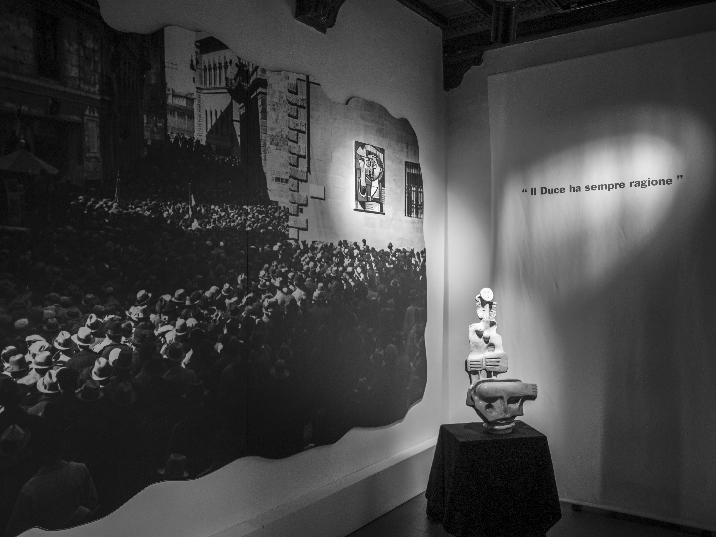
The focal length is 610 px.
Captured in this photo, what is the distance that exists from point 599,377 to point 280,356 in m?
2.18

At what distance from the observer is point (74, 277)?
221 centimetres

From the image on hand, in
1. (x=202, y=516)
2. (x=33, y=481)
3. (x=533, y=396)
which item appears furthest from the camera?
(x=533, y=396)

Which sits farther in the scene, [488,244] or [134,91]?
[488,244]

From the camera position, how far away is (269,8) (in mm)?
3131

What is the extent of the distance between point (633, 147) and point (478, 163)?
3.60 ft

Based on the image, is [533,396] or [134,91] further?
[533,396]

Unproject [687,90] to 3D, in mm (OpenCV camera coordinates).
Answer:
(2008, -1086, 3693)

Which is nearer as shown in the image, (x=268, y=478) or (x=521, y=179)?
(x=268, y=478)

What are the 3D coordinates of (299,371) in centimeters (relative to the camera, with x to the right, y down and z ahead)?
(-31, 55, 324)

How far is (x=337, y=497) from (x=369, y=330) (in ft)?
3.30

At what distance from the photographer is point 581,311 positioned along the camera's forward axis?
4.05 m

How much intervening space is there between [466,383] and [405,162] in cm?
173

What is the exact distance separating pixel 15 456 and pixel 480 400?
2.33 metres

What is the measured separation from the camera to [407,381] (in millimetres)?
4191

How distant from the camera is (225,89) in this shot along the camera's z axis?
284 cm

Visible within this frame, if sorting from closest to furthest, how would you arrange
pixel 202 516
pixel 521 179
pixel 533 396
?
pixel 202 516 → pixel 533 396 → pixel 521 179

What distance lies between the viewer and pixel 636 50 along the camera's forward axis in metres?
3.86

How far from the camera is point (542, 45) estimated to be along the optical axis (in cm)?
431

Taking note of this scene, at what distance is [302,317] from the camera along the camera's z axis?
3279 millimetres

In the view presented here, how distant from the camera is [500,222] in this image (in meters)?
4.37

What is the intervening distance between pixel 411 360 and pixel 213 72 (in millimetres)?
2360

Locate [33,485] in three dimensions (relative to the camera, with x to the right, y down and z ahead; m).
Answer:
(-1.12, 0.75, 2.09)
